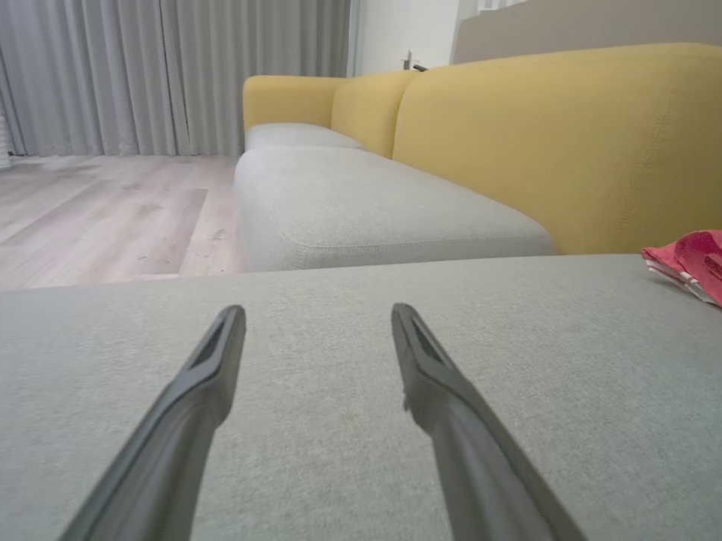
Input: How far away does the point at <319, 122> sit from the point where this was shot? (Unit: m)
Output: 2.59 metres
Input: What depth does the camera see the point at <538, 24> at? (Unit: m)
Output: 1.25 metres
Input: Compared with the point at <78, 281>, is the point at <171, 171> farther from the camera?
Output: yes
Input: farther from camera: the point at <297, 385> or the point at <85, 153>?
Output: the point at <85, 153>
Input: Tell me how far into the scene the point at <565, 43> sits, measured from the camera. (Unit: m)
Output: 1.15 metres
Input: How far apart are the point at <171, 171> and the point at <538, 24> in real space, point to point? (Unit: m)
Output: 2.32 metres
